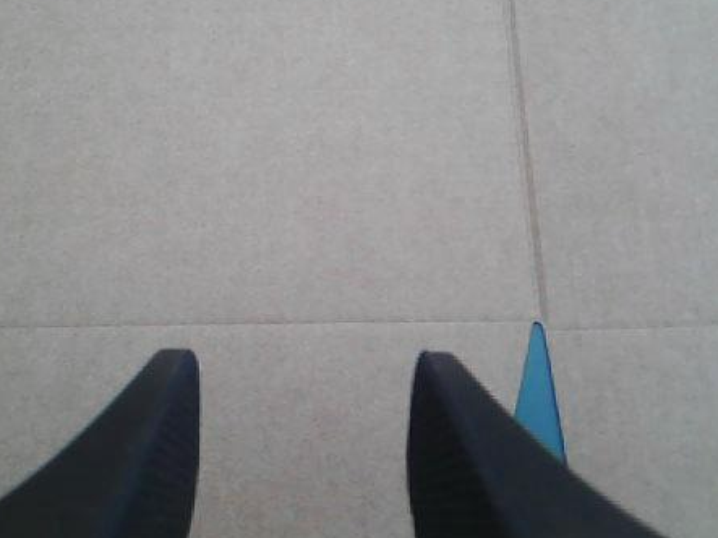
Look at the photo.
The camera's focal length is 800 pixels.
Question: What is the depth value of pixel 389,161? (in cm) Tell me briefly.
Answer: The camera sees pixel 389,161 at a depth of 26.8 cm.

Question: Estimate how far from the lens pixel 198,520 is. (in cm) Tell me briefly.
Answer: Relative to the camera, pixel 198,520 sits at a depth of 24.2 cm.

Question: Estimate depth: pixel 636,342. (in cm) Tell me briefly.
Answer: Pixel 636,342 lies at roughly 25.2 cm from the camera.

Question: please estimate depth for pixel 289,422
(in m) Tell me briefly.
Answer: From where the picture was taken, pixel 289,422 is about 0.250 m away.

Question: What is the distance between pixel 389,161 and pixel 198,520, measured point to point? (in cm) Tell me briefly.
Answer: The 3D distance between pixel 389,161 and pixel 198,520 comes to 12.7 cm.

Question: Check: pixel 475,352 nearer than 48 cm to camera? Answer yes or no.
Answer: Yes.

